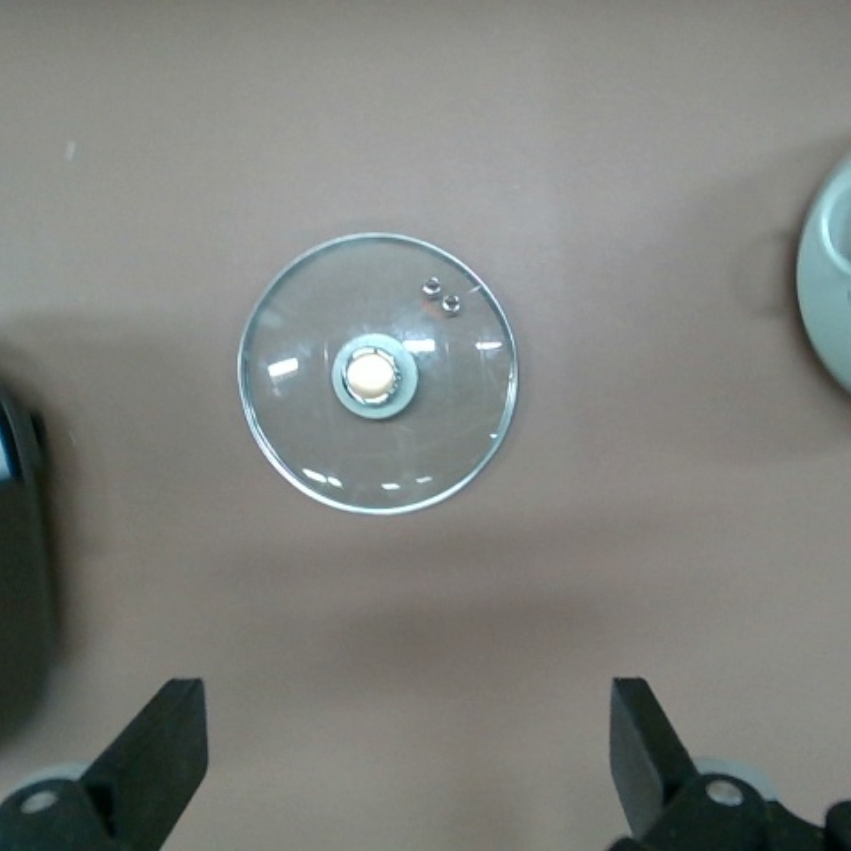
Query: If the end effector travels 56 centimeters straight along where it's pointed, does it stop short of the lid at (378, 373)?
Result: no
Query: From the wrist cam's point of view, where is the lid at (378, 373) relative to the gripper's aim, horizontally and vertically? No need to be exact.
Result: 5 centimeters left and 8 centimeters up.
